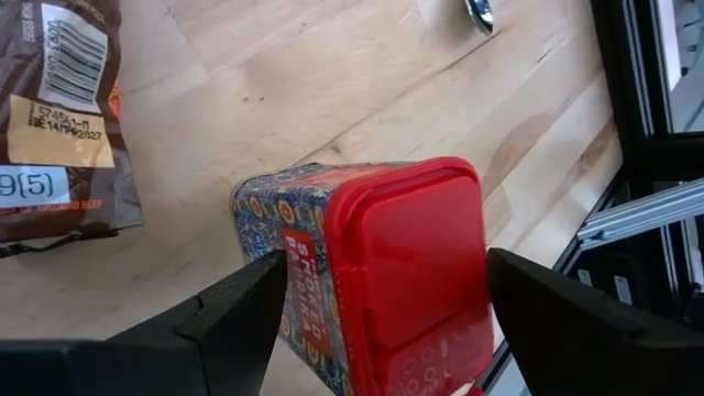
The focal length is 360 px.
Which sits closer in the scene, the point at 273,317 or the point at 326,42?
the point at 273,317

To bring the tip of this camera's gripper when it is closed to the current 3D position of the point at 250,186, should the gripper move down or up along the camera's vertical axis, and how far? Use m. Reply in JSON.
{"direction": "up", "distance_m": 0.024}

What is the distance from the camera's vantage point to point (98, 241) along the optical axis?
4.53 inches

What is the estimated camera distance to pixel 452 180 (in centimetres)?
9.0

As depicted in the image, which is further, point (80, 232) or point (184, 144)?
point (184, 144)

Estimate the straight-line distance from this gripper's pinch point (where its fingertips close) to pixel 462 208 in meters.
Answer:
0.030

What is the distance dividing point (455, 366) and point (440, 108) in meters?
0.141

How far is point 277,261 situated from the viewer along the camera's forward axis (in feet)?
0.319

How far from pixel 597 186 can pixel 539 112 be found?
0.369ft

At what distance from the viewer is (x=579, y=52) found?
0.275 m

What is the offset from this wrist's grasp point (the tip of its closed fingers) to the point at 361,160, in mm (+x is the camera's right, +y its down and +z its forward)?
(-7, -39, 60)

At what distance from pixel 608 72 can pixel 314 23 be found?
0.914 ft

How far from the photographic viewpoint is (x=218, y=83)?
0.132m

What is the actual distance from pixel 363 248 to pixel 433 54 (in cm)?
15.0

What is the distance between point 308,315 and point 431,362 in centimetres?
3.5

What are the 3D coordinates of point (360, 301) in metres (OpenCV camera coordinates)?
(0.001, 0.022, 0.080)

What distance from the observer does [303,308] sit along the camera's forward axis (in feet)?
0.334

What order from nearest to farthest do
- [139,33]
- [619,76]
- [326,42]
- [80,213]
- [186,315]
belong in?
[186,315] → [80,213] → [139,33] → [326,42] → [619,76]

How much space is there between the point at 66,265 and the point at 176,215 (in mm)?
35

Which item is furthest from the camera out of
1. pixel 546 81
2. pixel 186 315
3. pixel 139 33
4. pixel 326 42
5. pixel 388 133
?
pixel 546 81

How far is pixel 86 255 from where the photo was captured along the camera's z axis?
113 mm

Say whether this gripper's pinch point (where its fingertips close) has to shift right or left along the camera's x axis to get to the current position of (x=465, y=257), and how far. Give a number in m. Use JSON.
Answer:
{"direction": "right", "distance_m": 0.019}

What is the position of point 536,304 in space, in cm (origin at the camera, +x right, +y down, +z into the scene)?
(4.2, 2.4, 8.1)

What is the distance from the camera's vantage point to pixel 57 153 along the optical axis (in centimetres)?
8.7

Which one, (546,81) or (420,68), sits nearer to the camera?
(420,68)

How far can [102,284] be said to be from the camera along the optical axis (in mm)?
116

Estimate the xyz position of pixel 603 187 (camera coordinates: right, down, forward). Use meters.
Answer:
(0.222, -0.013, 0.316)
